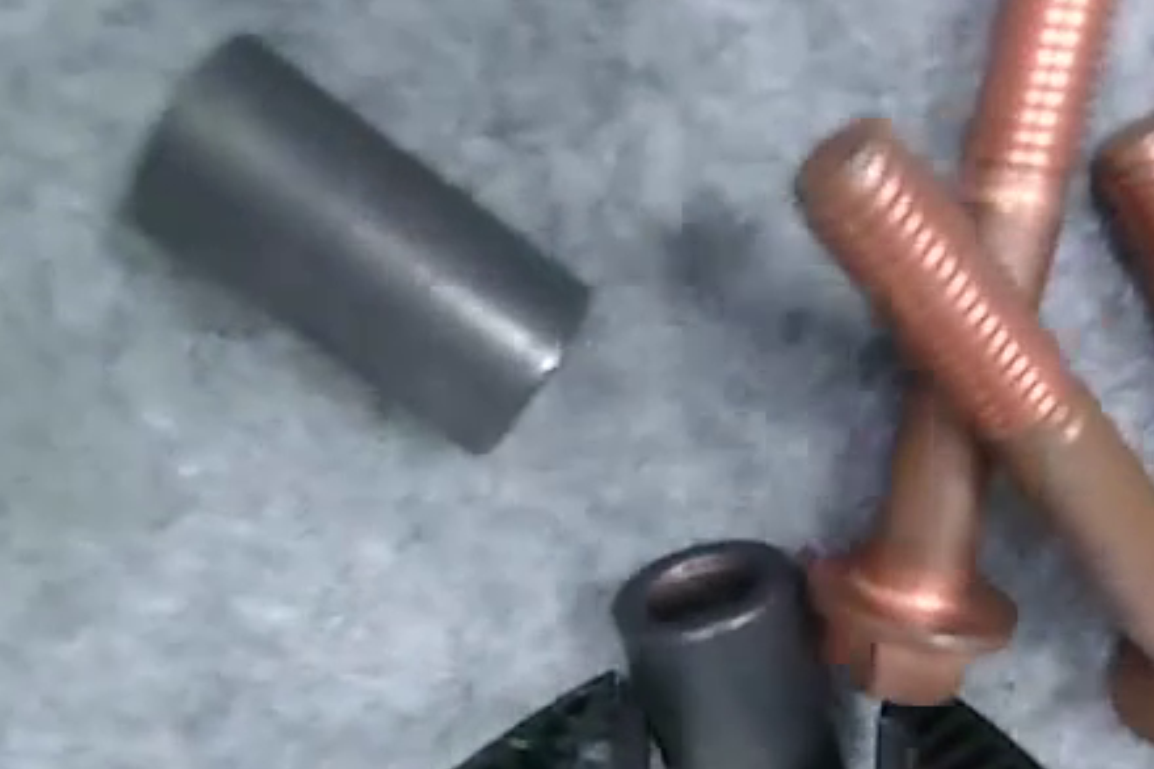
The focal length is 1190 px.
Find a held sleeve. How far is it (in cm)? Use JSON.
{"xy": [740, 725], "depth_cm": 12.3}
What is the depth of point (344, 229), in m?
0.095
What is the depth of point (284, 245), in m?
0.096
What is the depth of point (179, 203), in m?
0.094
